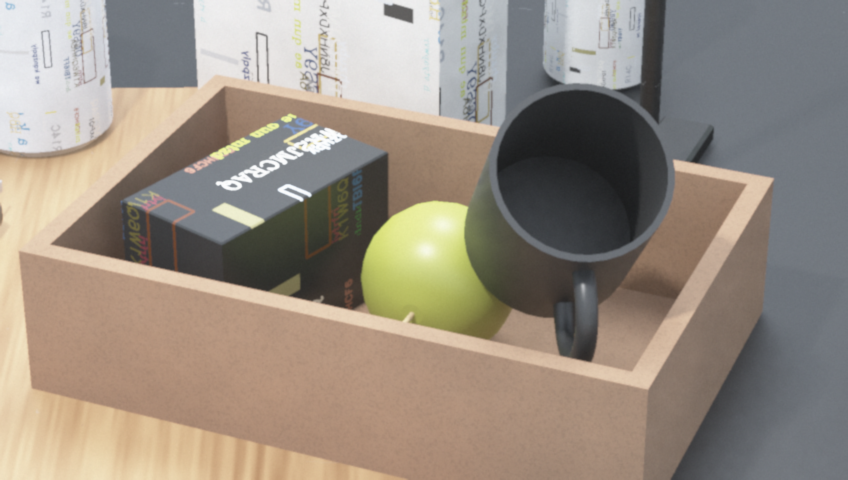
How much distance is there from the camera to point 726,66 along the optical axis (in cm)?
142.7

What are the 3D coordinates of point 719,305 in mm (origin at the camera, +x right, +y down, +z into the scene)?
(135, 30, 1084)

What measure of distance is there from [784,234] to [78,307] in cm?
38.6

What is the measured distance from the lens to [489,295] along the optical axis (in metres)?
1.101

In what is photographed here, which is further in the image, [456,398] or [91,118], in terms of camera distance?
[91,118]

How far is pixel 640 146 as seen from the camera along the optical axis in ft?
3.434

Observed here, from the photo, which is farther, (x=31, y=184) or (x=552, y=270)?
(x=31, y=184)

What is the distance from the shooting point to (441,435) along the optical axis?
103.7cm

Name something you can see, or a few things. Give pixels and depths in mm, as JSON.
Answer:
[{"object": "box", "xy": [268, 214], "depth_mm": 1100}]

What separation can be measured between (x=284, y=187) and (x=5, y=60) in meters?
0.241

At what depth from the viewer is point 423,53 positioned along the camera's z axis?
127.1cm

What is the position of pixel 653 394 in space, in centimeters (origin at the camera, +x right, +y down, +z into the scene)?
(9.6, 6.5, 99.5)

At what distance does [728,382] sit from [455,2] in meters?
0.269

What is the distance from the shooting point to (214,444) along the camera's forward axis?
3.543ft

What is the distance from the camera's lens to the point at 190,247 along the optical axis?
1093mm

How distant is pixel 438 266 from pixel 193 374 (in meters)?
0.123

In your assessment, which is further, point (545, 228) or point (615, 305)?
point (615, 305)

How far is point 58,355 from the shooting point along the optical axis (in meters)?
1.103
